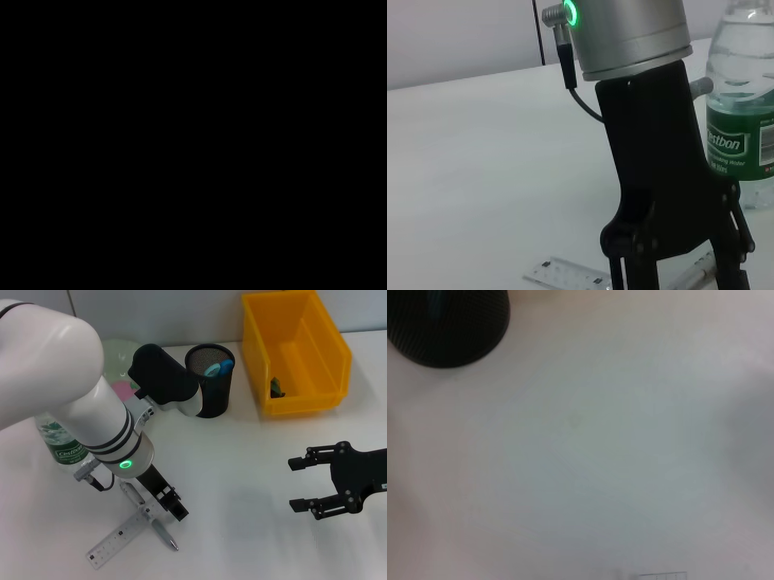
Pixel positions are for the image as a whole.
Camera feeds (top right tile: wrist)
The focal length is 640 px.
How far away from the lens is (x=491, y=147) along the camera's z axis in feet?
2.099

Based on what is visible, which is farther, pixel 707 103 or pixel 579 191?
pixel 579 191

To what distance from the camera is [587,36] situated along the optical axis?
0.992 feet

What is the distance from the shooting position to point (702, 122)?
0.643 metres

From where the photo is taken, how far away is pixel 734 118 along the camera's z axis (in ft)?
1.478

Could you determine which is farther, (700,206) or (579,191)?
(579,191)

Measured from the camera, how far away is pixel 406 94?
0.807 m

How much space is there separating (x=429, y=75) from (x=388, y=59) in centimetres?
5.3

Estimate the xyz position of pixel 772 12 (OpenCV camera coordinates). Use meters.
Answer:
(0.133, -0.092, 0.444)

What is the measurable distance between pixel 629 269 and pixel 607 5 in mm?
128

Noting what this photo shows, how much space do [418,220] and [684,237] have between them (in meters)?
0.272

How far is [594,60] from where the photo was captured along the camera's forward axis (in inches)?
12.00

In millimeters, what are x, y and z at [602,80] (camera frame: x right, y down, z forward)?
(11, -31, 310)

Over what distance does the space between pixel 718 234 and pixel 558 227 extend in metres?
0.173

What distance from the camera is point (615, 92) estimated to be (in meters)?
0.306

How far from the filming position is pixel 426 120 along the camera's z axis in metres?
0.723

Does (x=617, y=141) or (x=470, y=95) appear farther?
(x=470, y=95)
